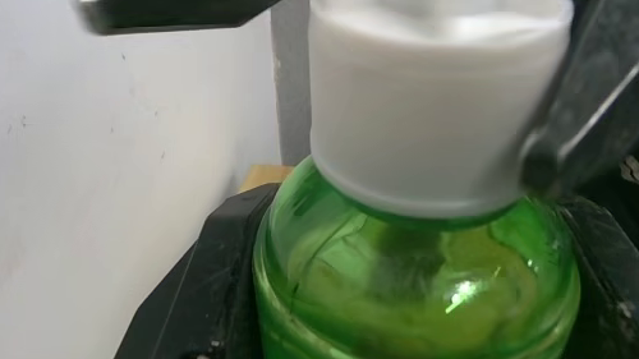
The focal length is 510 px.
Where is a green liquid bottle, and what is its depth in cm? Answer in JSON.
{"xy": [413, 334], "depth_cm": 5.8}
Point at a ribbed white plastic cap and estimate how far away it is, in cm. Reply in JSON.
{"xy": [410, 119], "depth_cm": 5.2}
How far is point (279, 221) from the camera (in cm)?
6.6
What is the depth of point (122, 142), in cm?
32.2
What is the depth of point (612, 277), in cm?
6.3
